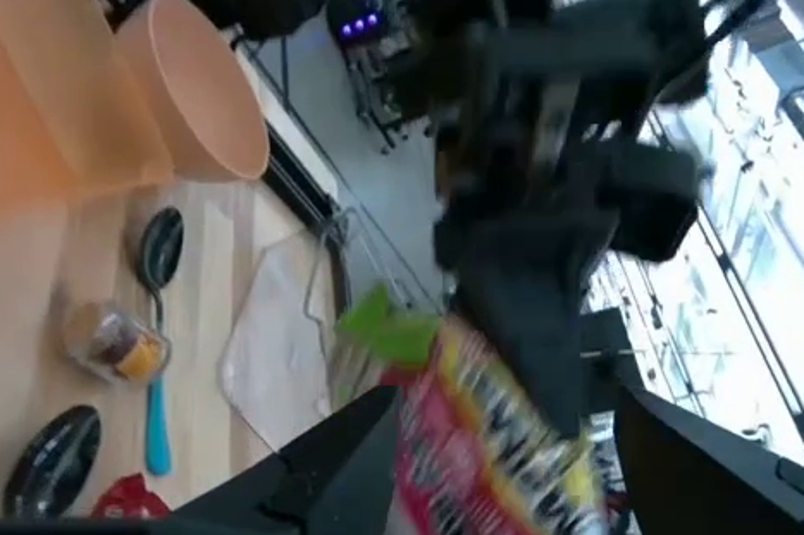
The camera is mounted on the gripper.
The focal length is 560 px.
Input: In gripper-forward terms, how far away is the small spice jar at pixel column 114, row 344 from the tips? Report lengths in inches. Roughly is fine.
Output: 8 inches.
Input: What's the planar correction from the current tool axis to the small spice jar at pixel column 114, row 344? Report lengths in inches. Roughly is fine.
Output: 8 inches to the left, 3 inches down.
